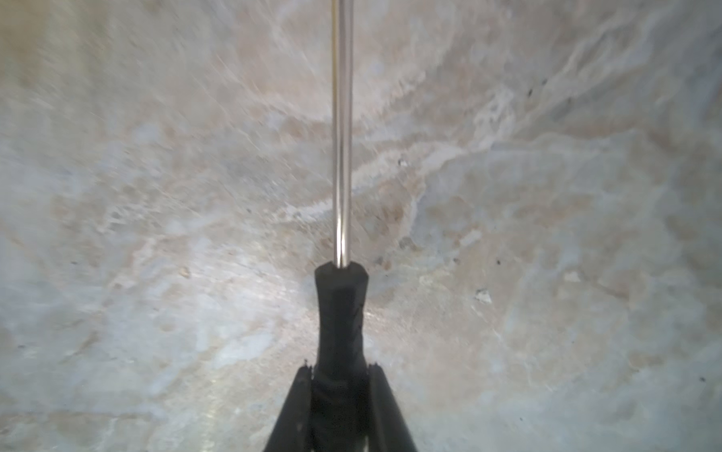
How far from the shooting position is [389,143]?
0.420ft

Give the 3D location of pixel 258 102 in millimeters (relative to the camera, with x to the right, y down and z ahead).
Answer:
(-48, -54, 122)

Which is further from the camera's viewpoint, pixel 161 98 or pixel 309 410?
pixel 161 98

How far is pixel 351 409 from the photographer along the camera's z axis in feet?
0.24

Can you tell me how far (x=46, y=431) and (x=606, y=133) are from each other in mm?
337

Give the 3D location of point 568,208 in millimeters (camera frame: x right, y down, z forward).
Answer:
(98, -8, 136)

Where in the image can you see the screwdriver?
(340, 312)

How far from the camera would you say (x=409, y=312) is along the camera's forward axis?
142 mm

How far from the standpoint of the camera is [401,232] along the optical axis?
0.14 meters

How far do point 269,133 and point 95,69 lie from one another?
84 mm

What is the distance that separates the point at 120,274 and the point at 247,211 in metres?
0.08

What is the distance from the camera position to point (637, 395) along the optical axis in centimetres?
15.4

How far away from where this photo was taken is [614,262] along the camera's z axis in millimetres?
141

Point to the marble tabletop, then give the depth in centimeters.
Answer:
(140,195), 12.7 centimeters

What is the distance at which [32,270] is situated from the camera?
13.0cm

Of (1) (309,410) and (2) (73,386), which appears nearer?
(1) (309,410)

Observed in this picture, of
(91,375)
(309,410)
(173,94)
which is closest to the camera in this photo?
(309,410)

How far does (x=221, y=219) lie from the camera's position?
0.13m

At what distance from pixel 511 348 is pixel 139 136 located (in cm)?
21.1
